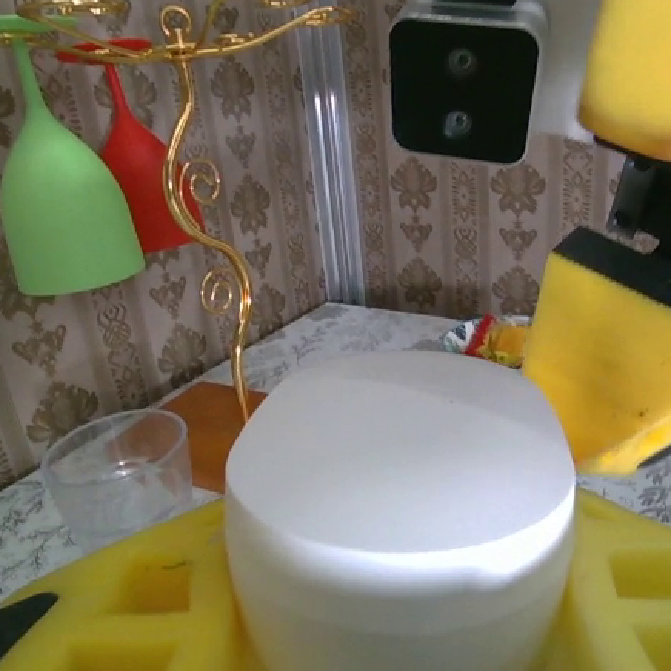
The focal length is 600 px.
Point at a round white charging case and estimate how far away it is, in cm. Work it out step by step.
Position in the image: (400, 482)
Opposite edges: (227, 510), (571, 510)
Apparent size = 571 - 227 = 344 px
True size ~ 3.4 cm
Depth = focal length * true size / apparent size = 600 * 3.4 / 344 = 5.9 cm
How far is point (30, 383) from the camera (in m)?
0.512
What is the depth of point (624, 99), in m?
0.067
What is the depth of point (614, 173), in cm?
65.9
